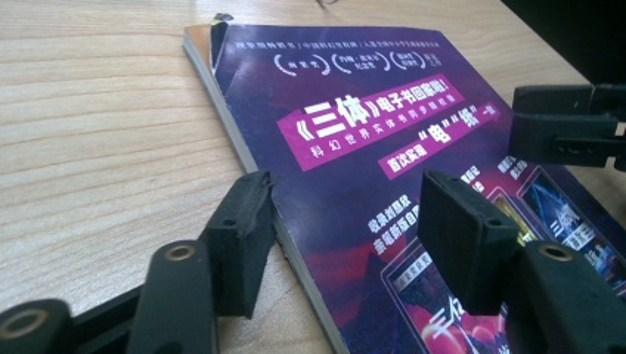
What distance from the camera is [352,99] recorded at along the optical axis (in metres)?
0.152

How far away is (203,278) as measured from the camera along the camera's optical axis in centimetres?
5.7

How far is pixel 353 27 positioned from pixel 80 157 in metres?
0.155

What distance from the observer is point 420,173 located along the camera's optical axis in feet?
0.470

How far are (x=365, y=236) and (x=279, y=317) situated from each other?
0.040 metres

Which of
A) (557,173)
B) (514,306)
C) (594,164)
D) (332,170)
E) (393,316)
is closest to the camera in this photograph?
(514,306)

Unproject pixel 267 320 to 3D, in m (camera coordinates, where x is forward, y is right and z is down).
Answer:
(0.095, -0.014, 0.043)

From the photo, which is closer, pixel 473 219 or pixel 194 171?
pixel 473 219

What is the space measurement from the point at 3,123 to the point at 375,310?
13.0 centimetres

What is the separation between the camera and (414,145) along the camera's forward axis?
0.499ft

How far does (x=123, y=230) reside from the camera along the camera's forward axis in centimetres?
9.5

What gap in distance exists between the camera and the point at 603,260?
0.156 meters

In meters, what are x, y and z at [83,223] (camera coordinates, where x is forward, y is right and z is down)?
(0.092, -0.067, 0.013)

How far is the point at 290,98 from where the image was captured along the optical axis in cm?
13.5

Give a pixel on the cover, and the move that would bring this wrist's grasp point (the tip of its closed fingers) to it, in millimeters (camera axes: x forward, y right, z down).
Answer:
(347, 202), offset (5, 3, 2)

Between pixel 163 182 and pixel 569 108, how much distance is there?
0.227 meters

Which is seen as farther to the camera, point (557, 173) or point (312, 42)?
point (557, 173)

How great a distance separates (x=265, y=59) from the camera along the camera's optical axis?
141 millimetres
